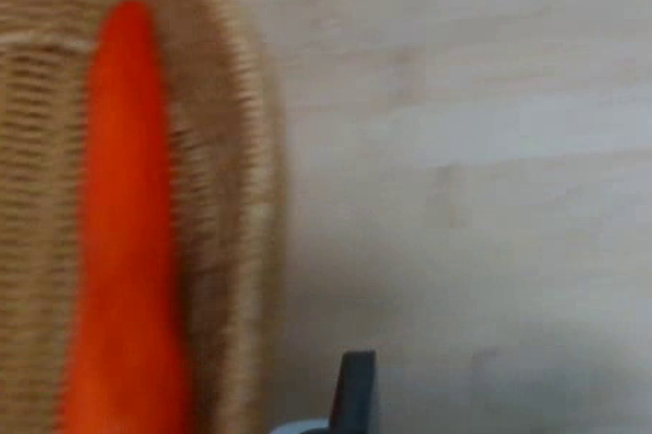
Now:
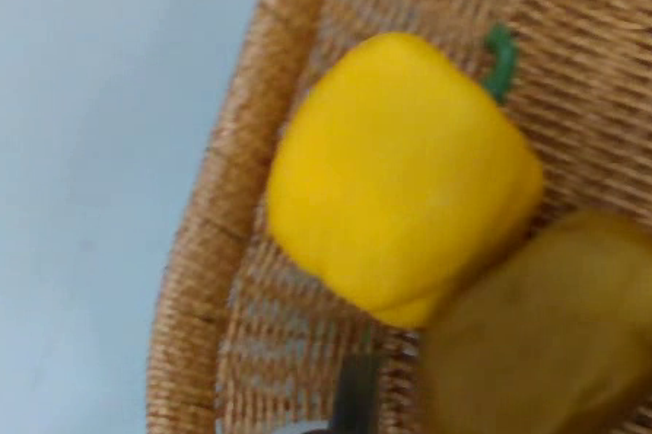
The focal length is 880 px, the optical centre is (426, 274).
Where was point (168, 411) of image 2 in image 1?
out of view
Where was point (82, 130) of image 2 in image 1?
out of view
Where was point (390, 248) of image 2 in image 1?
out of view
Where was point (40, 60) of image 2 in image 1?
out of view
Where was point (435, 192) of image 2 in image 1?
out of view
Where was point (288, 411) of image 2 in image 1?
out of view
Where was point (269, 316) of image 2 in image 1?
out of view
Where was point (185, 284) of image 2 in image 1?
out of view
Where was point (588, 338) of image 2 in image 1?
out of view
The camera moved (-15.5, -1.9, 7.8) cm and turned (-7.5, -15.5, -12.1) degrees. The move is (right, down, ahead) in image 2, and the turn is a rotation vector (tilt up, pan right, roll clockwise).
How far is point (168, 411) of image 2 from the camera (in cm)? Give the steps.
Match in image 1: out of view, so can't triangulate
Depth by eye ≈ 25.7 cm
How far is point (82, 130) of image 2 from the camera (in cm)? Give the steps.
Match in image 1: out of view, so can't triangulate
Depth by eye ≈ 37.5 cm
